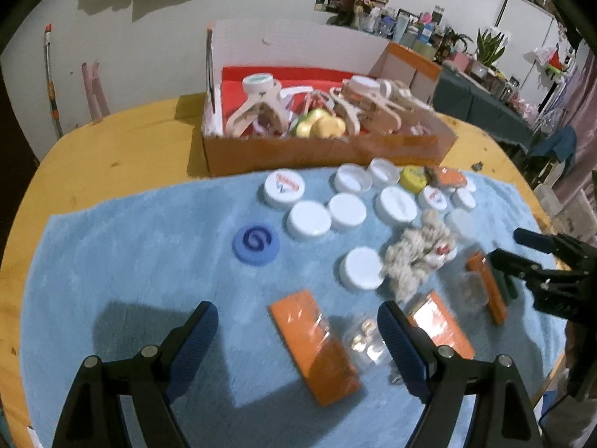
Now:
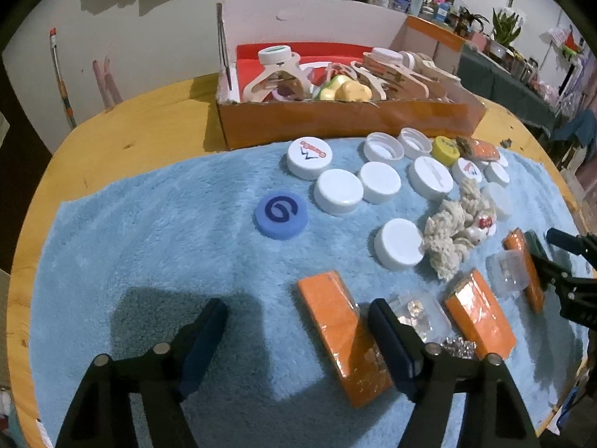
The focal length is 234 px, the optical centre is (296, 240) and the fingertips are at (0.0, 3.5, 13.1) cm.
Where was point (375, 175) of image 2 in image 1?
[343, 207]
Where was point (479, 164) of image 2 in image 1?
[445, 190]
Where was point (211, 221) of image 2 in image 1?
[194, 247]
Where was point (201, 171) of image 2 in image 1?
[184, 199]
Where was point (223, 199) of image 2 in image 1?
[205, 227]
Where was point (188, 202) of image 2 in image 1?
[173, 228]
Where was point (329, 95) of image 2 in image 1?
[306, 128]
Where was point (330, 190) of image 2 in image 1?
[301, 222]
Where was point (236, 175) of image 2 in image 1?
[216, 204]
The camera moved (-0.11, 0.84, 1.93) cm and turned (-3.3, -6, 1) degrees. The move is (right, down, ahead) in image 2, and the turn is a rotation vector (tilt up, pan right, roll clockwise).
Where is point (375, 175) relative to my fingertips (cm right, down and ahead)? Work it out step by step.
Same point in image 1: (343, 207)
Lens distortion: too large to triangulate
Depth by eye ~ 14.9 cm
Right of the camera ~ 5.4 cm
Down from the camera ~ -4.4 cm
From the fingertips = (right, down, depth) - fingertips = (5.4, -4.4, 14.9) - (0.0, 3.5, 13.1) = (5.4, -7.9, 1.8) cm
Between the fingers? no
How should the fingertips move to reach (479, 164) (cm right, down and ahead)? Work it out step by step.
Same point in image 1: (445, 190)
Lens distortion: too large to triangulate
Depth by eye ~ 17.4 cm
Right of the camera ~ 18.5 cm
Down from the camera ~ -7.8 cm
From the fingertips = (right, down, depth) - fingertips = (18.5, -7.8, 17.4) - (0.0, 3.5, 13.1) = (18.5, -11.3, 4.3) cm
Between the fingers? no
